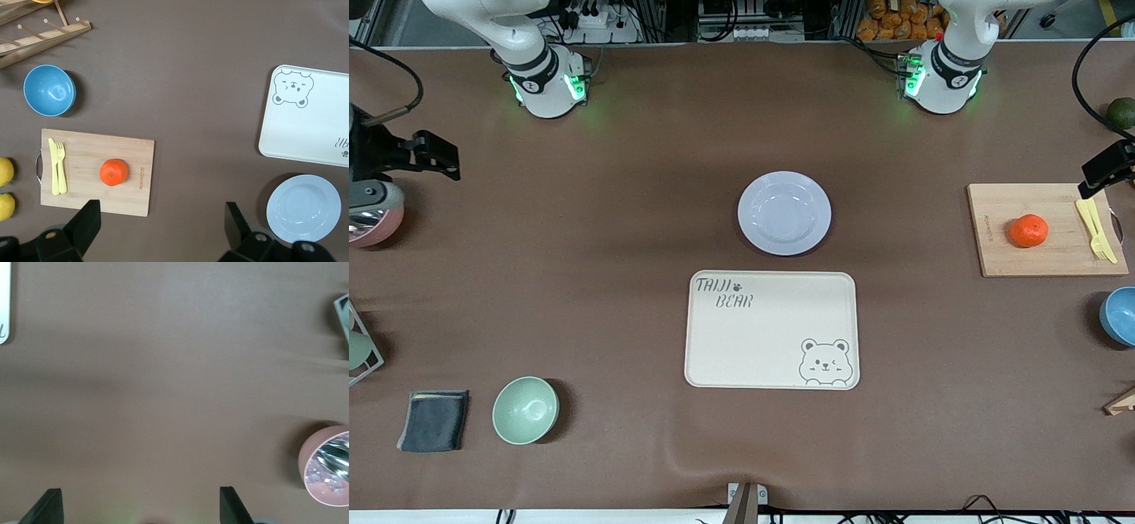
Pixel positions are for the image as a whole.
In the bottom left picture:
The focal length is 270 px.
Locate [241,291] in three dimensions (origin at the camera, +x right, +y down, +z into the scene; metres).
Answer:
(0.141, -0.215, 0.570)

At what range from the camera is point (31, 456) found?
25.76 inches

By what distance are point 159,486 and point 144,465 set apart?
2.88 inches

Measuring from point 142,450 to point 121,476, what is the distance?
9.8 cm

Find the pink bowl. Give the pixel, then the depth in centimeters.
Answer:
(338, 494), 66.2 centimeters

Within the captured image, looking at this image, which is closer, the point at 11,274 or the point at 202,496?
the point at 11,274

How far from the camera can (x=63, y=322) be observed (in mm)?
565

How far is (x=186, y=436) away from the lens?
66.4 cm

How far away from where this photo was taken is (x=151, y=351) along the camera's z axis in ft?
1.957

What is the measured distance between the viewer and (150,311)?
57.1 cm

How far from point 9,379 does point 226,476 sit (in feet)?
1.915

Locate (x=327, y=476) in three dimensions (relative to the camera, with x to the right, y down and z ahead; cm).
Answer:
(37.4, 20.4, 67.0)

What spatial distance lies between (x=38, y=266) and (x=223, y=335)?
0.415 meters

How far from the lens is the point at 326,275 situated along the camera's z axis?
571 millimetres

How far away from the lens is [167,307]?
1.875ft

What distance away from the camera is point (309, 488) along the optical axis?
0.648 metres

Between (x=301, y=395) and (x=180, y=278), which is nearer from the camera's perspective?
(x=180, y=278)

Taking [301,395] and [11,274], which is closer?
[11,274]
